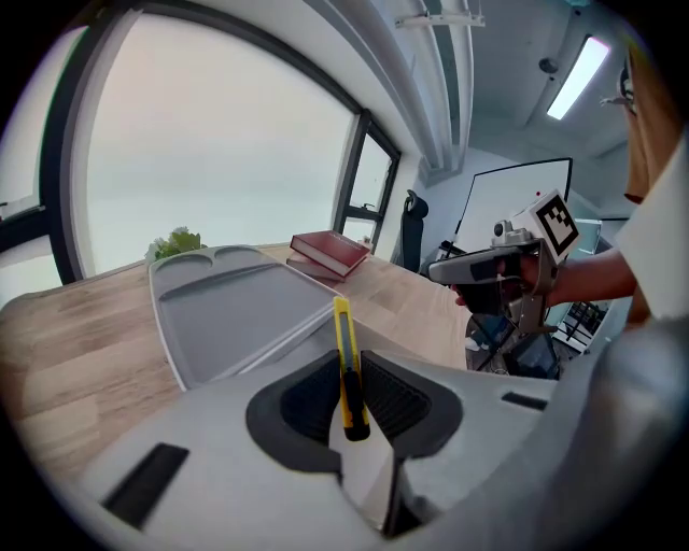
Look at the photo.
Q1. Distance of the grey box at (227, 313) relative to the knife at (345, 361) in cm?
A1. 13.1 cm

Q2. Let me know the depth of point (237, 216). In cm, please.
A2. 74.2 cm

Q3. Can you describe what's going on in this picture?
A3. A gripper holds a yellow utility knife over a wooden table with a grey tray and red books on it, while someone's hand holds another device on the right.

Q4. In terms of depth, which comes first from the camera: the knife at (345, 361) or the grey box at (227, 313)?
A4. the knife

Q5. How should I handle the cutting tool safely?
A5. Keep the blade retracted when it isn't in use, and hold it by the handle.

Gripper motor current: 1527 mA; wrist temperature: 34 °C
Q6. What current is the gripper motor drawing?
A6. The gripper motor is drawing 1527 mA.

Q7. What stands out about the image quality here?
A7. Fisheye distortion with dark corners.

